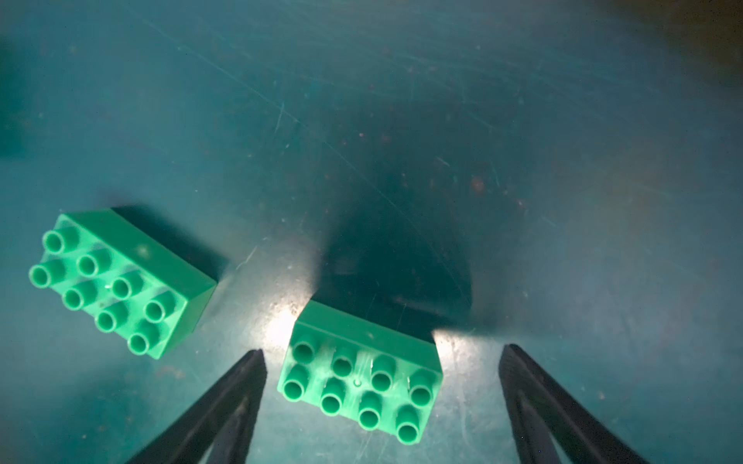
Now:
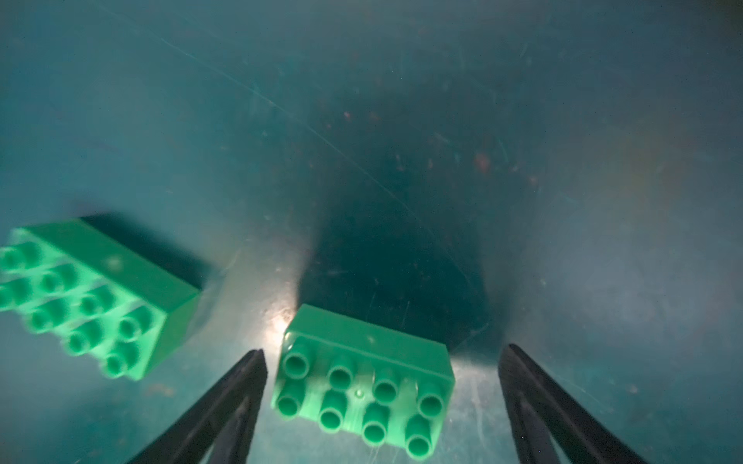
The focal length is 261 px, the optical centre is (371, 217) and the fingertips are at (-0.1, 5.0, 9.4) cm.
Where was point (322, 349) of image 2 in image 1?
[326, 340]
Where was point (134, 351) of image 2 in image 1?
[157, 332]
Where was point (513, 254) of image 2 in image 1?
[500, 267]
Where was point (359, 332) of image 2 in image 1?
[360, 328]
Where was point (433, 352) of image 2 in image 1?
[425, 350]
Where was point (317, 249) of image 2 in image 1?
[326, 252]
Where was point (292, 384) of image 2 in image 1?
[298, 370]
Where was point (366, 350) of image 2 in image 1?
[366, 344]
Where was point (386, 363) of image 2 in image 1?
[383, 356]
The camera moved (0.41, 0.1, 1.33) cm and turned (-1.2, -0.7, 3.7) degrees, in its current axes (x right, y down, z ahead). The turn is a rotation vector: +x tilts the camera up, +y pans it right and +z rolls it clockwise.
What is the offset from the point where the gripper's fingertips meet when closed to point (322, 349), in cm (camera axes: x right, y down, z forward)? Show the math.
Match in image 1: (326, 340)
Lens distortion: small
Without the rotation = (326, 340) rotated by (1.2, 0.7, -3.7) degrees = (337, 336)
Disparity in x = 337 - 322 = 15 px
Pixels from centre = 337 - 371 = -34 px
Depth = (focal length * move right - pixels from centre * move ahead) / disparity = (261 * 0.41 - (-34) * 1.33) / 15 = (107.01 - (-45.22)) / 15 = 152.23 / 15 = 10.1 cm
Right of the camera ≈ -1.9 cm
Down from the camera ≈ 4.8 cm
From the fingertips = (right, down, depth) - fingertips = (-1.9, 4.8, 10.1) - (-0.1, 5.0, 9.4) = (-1.8, -0.2, 0.7) cm
Between the fingers? maybe
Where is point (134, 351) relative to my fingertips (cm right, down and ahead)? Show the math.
Match in image 1: (157, 332)
Lens distortion: small
Without the rotation = (157, 332) rotated by (1.2, 0.7, -3.7) degrees = (172, 338)
Disparity in x = 172 - 134 = 38 px
Pixels from centre = 172 - 371 = -199 px
Depth = (focal length * move right - pixels from centre * move ahead) / disparity = (261 * 0.41 - (-199) * 1.33) / 38 = (107.01 - (-264.67)) / 38 = 371.68 / 38 = 9.8 cm
Right of the camera ≈ -8.9 cm
Down from the camera ≈ 4.7 cm
From the fingertips = (right, down, depth) - fingertips = (-8.9, 4.7, 9.8) - (-0.1, 5.0, 9.4) = (-8.8, -0.3, 0.4) cm
Between the fingers? no
